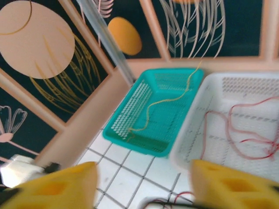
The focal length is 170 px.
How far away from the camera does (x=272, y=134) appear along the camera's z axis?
1.509ft

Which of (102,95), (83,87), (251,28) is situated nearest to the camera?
(251,28)

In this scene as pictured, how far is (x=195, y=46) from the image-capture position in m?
0.604

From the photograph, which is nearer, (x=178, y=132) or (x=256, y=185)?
(x=256, y=185)

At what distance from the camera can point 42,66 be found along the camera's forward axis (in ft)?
2.017

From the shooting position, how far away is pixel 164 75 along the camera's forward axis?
69.8 centimetres

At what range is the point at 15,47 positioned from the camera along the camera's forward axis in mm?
546

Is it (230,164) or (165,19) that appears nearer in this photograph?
(230,164)

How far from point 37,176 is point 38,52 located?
59.7 cm

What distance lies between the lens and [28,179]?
0.124 meters

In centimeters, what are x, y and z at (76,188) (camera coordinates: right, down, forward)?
(-2.4, 3.1, 6.5)

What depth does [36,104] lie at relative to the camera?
2.031ft

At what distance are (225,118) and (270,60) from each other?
8.41 inches

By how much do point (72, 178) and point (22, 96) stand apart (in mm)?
634

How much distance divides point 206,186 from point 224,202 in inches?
0.51

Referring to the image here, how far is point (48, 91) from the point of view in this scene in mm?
645

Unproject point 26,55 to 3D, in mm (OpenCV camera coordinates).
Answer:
(-379, -171, 572)
